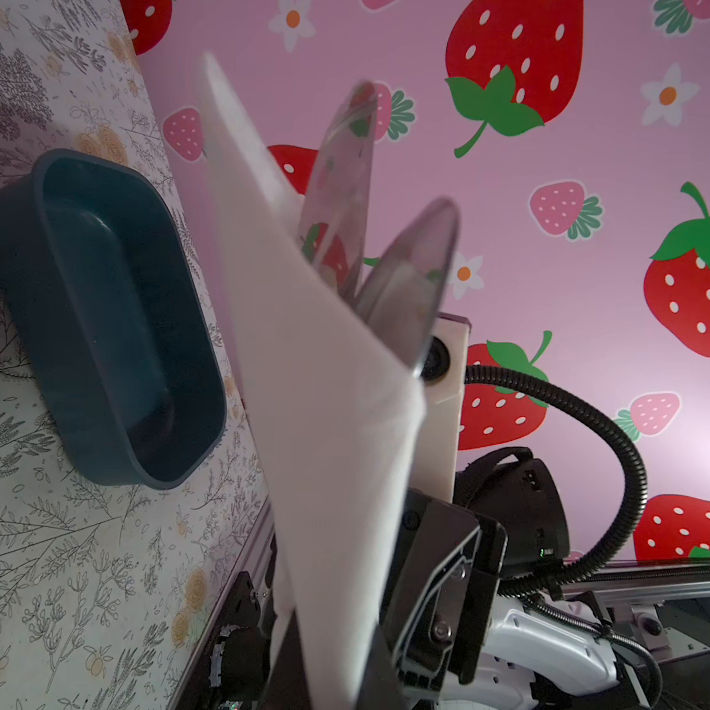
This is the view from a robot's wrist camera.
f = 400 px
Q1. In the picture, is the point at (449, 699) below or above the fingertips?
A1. Below

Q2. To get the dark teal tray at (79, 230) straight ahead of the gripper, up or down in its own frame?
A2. Up

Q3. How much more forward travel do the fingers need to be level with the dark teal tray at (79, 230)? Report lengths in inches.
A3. 12.3 in

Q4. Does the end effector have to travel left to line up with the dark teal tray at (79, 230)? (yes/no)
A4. Yes

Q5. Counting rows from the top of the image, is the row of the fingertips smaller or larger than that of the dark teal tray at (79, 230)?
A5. Larger

